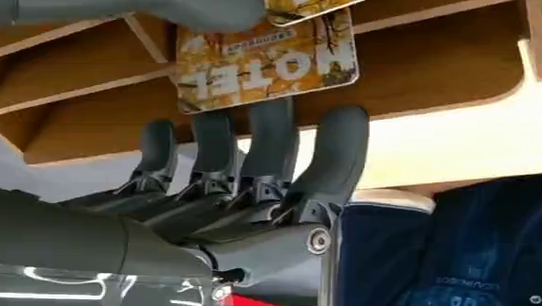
| distance camera to the spot at pixel <112, 62> | 0.16 m |
| farther one between the compartmented wooden box at <438, 67> and the spot at pixel <375, 208> | the spot at pixel <375, 208> |
| real distance the spot at pixel <112, 62> to the compartmented wooden box at <438, 67> | 0.12 m |
| depth at the spot at pixel <437, 29> | 0.14 m |
| est. distance the spot at pixel <513, 80> to the spot at pixel <375, 208> | 0.61 m |
